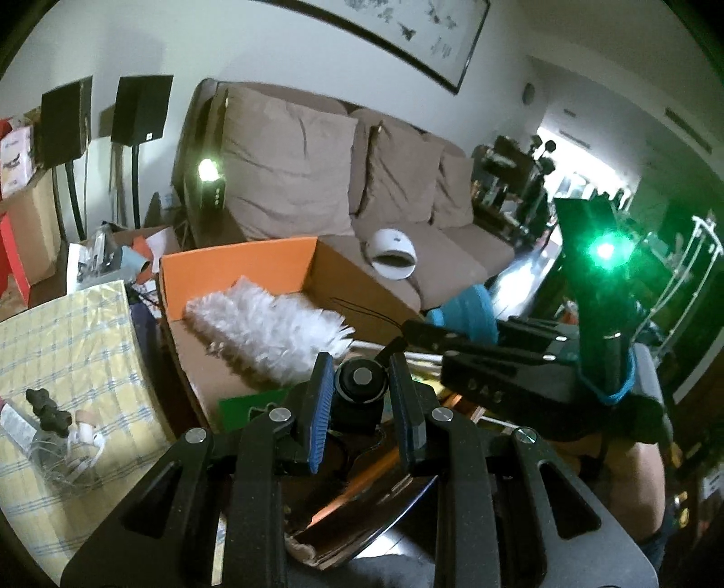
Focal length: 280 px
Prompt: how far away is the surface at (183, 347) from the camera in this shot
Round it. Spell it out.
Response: Twenty-seven centimetres.

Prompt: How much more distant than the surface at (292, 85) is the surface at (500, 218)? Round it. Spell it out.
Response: Ninety centimetres.

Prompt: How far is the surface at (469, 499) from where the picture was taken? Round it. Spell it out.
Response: Five centimetres.

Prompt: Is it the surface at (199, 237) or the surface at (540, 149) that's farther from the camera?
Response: The surface at (540, 149).

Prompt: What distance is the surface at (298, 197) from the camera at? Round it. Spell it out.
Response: Eighty-eight centimetres.

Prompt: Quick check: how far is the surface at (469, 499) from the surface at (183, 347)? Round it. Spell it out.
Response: Thirty-two centimetres.

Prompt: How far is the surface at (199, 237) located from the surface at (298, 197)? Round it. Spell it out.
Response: Forty-four centimetres.

